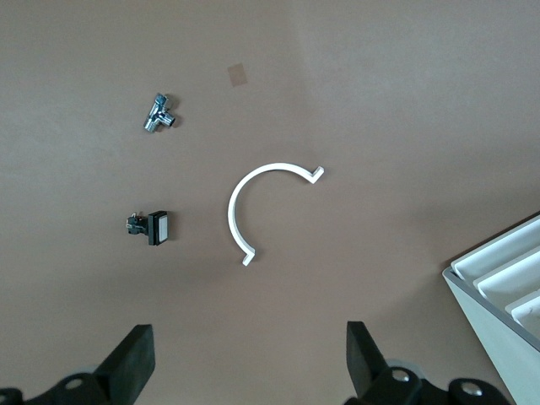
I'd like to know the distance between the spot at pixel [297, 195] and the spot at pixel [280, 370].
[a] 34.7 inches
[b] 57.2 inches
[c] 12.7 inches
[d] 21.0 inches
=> c
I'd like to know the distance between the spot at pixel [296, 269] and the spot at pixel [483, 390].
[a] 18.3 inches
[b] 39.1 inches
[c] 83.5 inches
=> a
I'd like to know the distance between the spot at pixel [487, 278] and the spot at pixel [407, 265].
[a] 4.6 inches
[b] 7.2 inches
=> a
